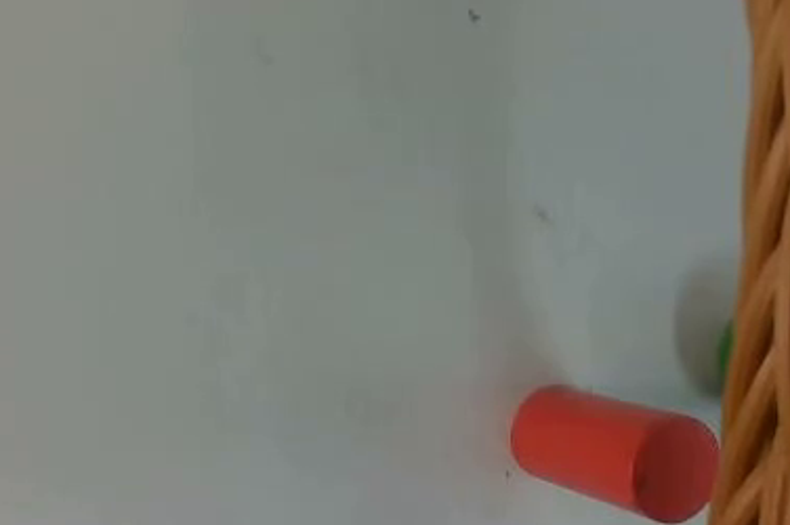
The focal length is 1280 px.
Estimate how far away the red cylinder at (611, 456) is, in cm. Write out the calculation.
True span ≈ 2.8 cm
Edge pixels: (597, 499), (629, 404)
Span in pixels = sqrt((629 - 597)^2 + (499 - 404)^2) = 100 px
Distance = focal length * true span / span in pixels = 1280 * 2.8 / 100 = 35.8 cm
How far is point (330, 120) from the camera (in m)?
0.358
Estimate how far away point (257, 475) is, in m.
0.357
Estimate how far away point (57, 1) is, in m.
0.323
